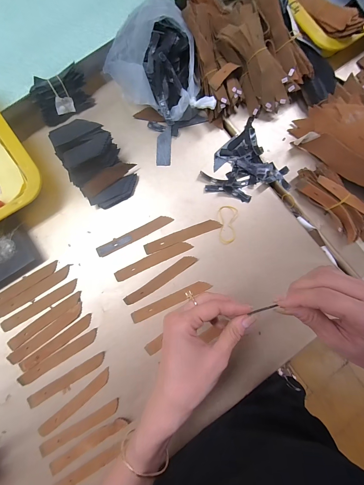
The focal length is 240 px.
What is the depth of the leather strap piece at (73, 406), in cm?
35.0
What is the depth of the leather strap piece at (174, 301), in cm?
36.5
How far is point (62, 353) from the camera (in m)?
0.350
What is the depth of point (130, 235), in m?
0.369
